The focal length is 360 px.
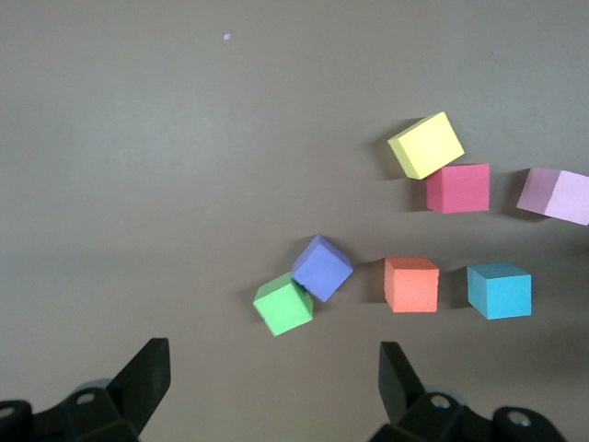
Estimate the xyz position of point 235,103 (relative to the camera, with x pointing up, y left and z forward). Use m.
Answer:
(0.169, 0.087, 0.497)

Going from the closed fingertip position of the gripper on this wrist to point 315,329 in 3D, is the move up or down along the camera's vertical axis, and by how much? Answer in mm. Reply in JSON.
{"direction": "down", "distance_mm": 101}

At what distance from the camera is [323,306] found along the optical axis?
552mm

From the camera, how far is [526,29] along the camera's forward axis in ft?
1.552

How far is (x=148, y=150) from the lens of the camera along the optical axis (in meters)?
0.511

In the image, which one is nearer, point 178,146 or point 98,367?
point 178,146

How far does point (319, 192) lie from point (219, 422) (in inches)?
16.44

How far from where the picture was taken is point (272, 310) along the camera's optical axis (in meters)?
0.491

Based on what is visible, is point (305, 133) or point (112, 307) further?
point (112, 307)

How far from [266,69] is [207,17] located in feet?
0.336

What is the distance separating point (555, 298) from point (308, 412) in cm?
42.8

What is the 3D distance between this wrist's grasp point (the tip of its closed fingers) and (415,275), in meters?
0.357

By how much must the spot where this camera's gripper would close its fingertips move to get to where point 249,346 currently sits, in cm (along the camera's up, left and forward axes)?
(-13.1, 6.5, 40.3)

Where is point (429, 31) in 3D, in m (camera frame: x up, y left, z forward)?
(0.259, -0.177, 0.475)

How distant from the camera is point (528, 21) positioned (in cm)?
47.1

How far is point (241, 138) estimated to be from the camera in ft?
1.660

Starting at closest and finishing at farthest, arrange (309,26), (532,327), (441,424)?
(441,424), (309,26), (532,327)

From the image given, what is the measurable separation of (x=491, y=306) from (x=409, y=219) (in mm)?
160

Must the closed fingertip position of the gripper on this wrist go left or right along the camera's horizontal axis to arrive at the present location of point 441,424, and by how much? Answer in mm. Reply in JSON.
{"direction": "right", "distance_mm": 49}

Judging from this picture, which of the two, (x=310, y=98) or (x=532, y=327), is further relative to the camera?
(x=532, y=327)

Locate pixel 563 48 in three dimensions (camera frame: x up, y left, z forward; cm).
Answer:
(23.8, -35.8, 47.7)

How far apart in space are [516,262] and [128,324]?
0.609 m

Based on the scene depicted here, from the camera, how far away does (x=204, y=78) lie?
491mm

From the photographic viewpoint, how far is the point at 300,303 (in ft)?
1.600

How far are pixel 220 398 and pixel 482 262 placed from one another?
46.9cm

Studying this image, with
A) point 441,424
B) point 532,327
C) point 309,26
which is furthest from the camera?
point 532,327

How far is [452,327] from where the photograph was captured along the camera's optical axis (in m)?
0.556
